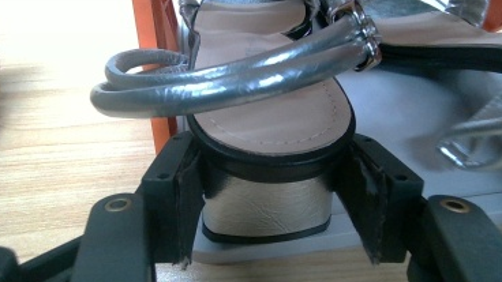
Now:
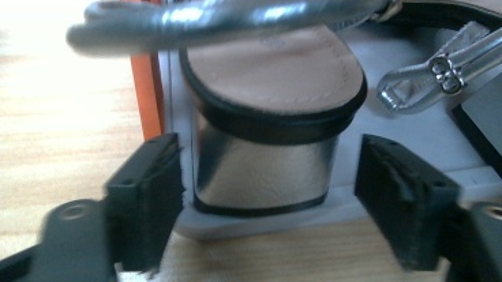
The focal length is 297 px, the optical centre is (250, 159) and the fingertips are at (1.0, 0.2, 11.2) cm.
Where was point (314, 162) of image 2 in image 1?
[310, 195]
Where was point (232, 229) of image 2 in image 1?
[240, 255]
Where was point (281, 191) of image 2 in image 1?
[282, 221]
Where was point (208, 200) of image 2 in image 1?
[215, 229]
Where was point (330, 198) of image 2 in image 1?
[333, 226]
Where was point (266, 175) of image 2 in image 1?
[265, 207]
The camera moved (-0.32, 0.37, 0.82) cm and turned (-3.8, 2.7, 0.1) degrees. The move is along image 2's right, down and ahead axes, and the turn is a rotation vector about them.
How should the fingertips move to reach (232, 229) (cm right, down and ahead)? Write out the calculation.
Match in image 1: (240, 255)
Lens distortion: small
Without the rotation = (240, 255) rotated by (3.8, -2.7, -0.1) degrees = (226, 234)
Disparity in x = 226 - 232 = -6 px, too small to triangulate
Estimated depth ~ 11.3 cm
Right of the camera = (x - centre x) * depth / focal length = (232 - 250) * 11.3 / 297 = -0.7 cm
Down from the camera = (y - centre y) * depth / focal length = (229 - 159) * 11.3 / 297 = 2.7 cm
Offset = (right, down, depth) - fingertips = (-0.7, 2.7, 11.3) - (1.0, 0.2, 11.2) = (-1.7, 2.5, 0.1) cm
Would the fingertips close on that exact spot? no
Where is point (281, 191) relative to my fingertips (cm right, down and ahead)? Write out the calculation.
Match in image 1: (282, 221)
Lens distortion: small, but the shift is too small to rely on once the turn is undone
Estimated depth ~ 9.8 cm
Right of the camera = (x - centre x) * depth / focal length = (281 - 250) * 9.8 / 297 = 1.0 cm
Down from the camera = (y - centre y) * depth / focal length = (191 - 159) * 9.8 / 297 = 1.1 cm
Offset = (right, down, depth) - fingertips = (1.0, 1.1, 9.8) - (1.0, 0.2, 11.2) = (0.0, 0.9, -1.4) cm
Would the fingertips close on that exact spot? yes
